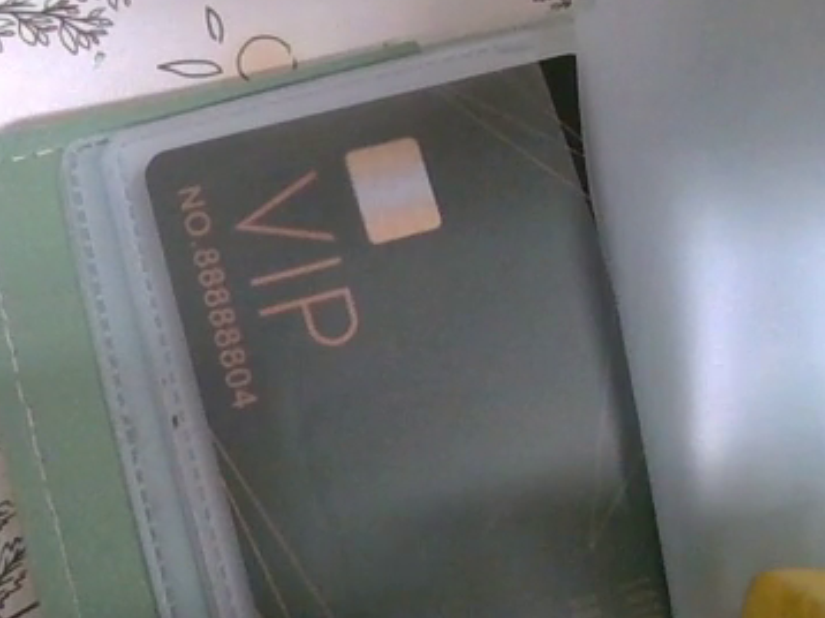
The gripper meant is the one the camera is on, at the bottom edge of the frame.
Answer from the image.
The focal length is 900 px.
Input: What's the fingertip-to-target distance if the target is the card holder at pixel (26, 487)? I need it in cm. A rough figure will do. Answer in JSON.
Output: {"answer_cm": 4}
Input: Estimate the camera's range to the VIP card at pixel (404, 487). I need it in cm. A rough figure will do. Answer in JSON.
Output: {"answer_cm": 9}
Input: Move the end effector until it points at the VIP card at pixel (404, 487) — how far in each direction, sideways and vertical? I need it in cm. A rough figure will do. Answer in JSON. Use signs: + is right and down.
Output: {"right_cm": 0, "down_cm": -1}
